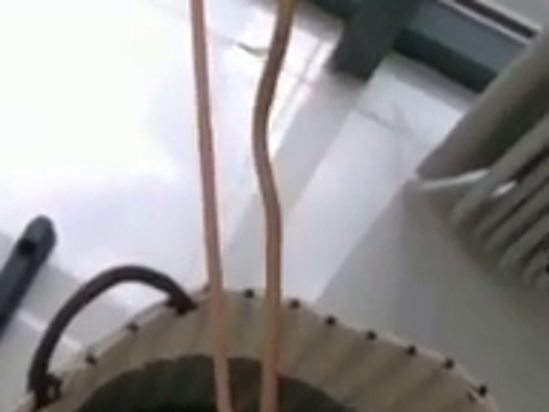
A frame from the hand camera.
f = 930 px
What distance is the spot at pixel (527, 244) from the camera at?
4.2 feet.
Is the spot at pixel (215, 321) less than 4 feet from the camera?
yes
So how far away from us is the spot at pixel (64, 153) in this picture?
4.0 feet.
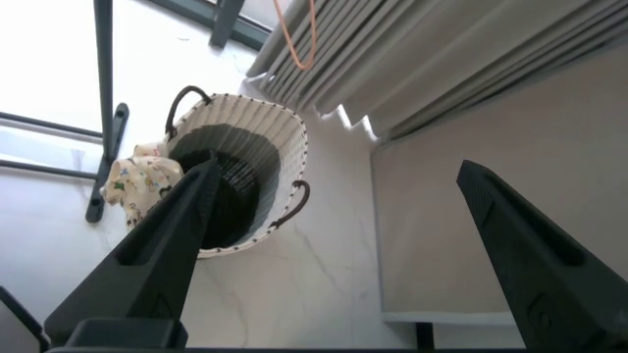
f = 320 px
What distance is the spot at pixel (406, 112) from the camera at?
4.9 feet.
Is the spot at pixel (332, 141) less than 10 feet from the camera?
yes
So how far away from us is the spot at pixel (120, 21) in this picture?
3.8 feet.
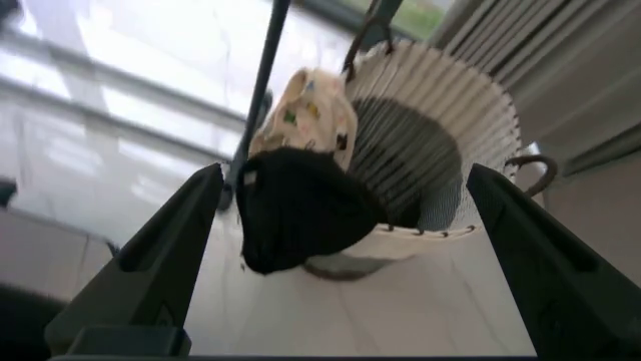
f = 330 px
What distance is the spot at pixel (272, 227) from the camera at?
1.6 feet.
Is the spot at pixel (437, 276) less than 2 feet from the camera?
no
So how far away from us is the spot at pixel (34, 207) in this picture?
2.5 feet.
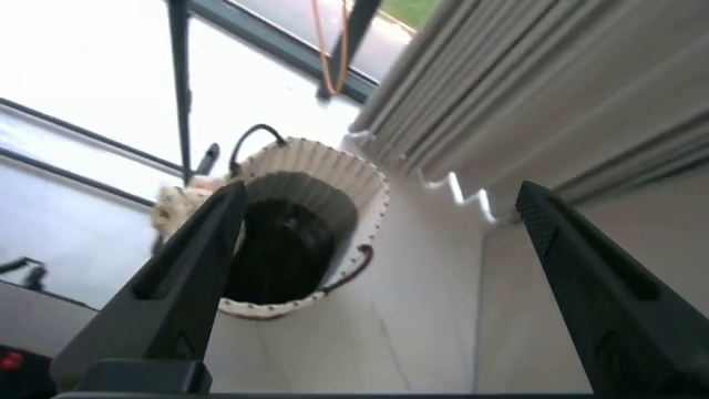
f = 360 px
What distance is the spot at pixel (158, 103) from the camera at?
4.0 feet.
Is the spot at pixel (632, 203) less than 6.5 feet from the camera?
yes
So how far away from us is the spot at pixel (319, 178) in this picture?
3.4 feet.
